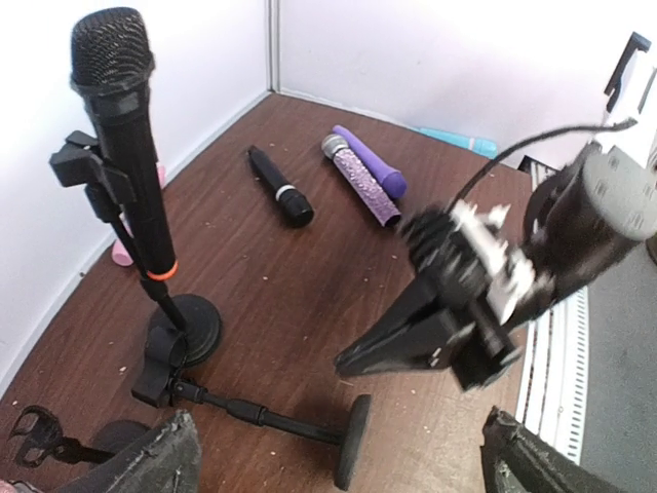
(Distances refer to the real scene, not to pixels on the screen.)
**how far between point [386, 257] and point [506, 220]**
11.0 inches

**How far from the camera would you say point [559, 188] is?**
9.1 inches

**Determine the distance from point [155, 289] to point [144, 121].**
8.4 inches

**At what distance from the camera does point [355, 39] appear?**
28.5 inches

